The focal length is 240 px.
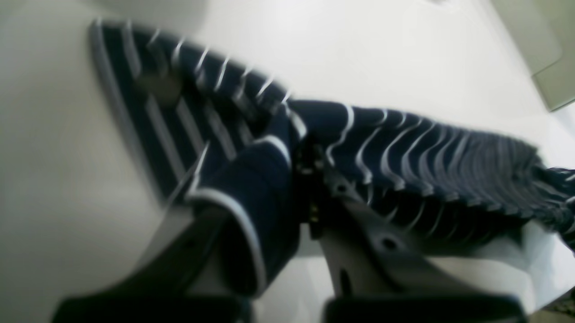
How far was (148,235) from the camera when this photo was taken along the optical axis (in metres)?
0.19

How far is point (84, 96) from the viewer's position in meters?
0.21

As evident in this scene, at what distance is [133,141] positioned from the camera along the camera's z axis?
0.20 meters

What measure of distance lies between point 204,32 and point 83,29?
111mm

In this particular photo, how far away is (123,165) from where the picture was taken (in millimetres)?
199

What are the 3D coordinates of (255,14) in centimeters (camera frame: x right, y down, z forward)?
(-4.7, -18.8, 30.6)

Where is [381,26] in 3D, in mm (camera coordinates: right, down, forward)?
(139, -216, 382)

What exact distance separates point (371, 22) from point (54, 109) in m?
0.41

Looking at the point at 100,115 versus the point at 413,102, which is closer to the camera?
the point at 100,115

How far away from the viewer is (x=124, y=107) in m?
0.21

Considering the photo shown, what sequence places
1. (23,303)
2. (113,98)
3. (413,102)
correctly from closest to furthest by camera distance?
(23,303)
(113,98)
(413,102)

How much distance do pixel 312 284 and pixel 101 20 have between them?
0.32 m

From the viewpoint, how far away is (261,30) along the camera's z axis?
30.0 cm

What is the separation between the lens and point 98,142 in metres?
0.20

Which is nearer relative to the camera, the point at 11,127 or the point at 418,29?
the point at 11,127

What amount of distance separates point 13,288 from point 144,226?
0.08 m

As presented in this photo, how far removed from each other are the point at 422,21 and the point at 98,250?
0.55 meters

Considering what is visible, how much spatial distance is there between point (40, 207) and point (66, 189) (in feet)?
0.06

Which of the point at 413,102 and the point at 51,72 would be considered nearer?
the point at 51,72

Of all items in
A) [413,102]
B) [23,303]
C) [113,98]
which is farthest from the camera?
[413,102]

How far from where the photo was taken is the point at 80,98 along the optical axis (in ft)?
0.68

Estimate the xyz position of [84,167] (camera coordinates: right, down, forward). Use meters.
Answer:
(-0.163, 0.002, 0.190)

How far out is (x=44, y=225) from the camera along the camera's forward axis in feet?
0.56
